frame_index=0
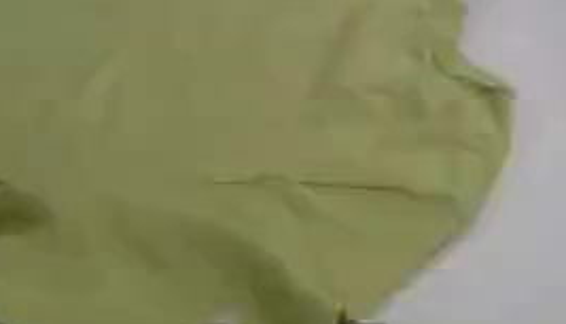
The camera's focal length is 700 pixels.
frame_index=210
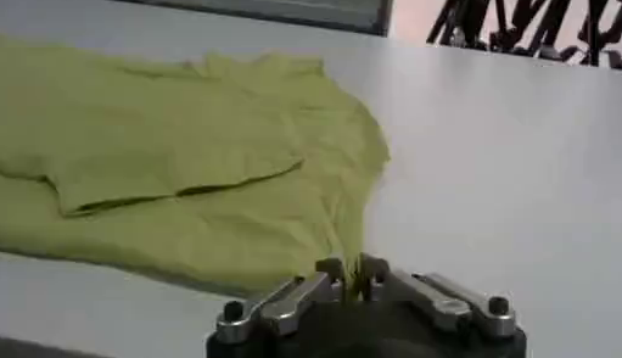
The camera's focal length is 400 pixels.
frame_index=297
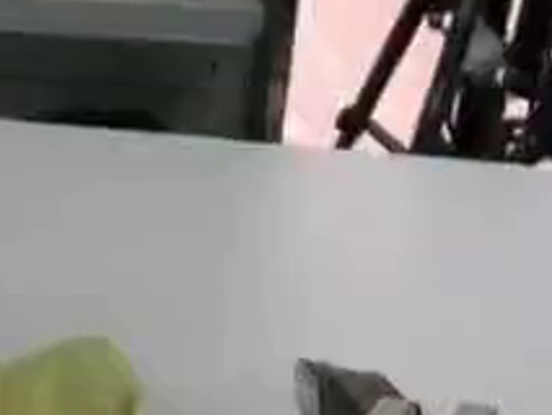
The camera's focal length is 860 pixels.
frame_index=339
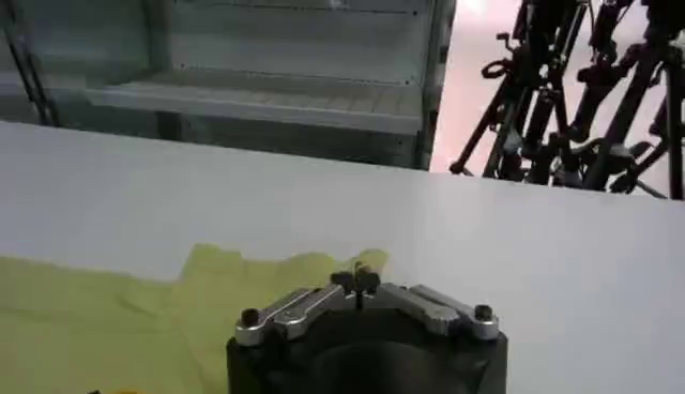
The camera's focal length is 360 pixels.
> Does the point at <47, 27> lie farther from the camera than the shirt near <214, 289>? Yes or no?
Yes.
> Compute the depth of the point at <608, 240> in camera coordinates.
Approximately 11.6 inches.
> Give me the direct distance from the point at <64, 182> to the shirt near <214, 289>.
Approximately 9.6 inches.
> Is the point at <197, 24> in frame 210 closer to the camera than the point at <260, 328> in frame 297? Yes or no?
No.
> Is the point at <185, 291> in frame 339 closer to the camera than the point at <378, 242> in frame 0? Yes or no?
Yes.
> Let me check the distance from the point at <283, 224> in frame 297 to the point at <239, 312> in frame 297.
Approximately 2.5 inches.
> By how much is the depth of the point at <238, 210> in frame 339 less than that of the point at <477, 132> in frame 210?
3.2 inches.
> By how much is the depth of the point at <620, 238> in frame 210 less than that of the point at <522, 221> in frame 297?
3.6 inches.
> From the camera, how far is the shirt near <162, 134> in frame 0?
Approximately 13.8 inches.
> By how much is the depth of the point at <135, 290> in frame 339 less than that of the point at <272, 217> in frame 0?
2.5 inches.
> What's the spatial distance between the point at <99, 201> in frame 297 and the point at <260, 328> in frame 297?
Approximately 3.9 inches.
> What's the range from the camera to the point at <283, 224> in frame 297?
Approximately 13.4 inches.
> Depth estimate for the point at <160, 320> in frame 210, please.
Approximately 8.2 inches.
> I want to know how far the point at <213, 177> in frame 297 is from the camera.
Approximately 14.6 inches.
